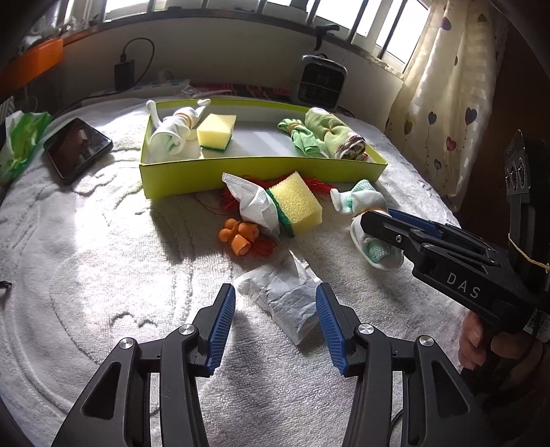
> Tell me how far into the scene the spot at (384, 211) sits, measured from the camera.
roughly 15.9 cm
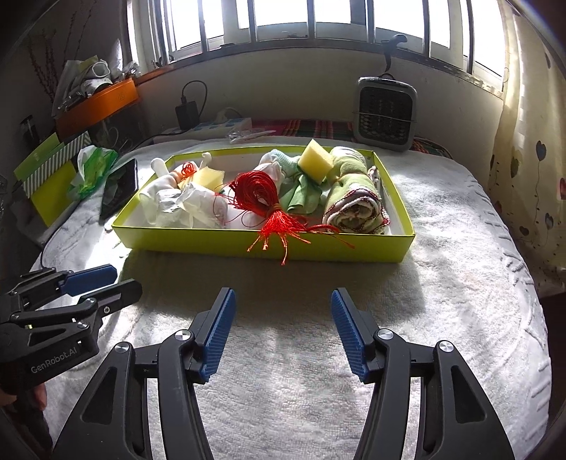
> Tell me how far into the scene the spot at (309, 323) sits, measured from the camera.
roughly 14.0 cm
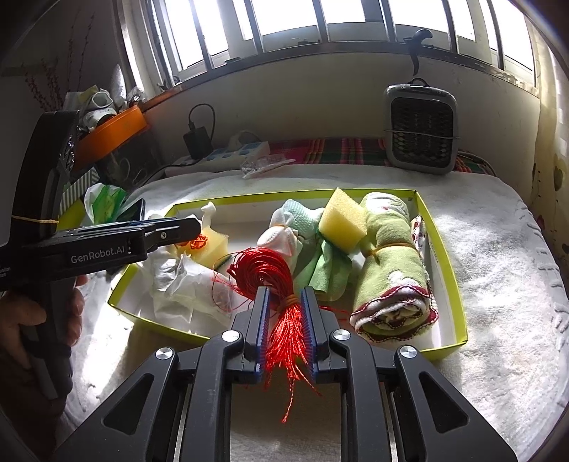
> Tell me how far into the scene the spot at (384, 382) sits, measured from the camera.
roughly 6.2 cm
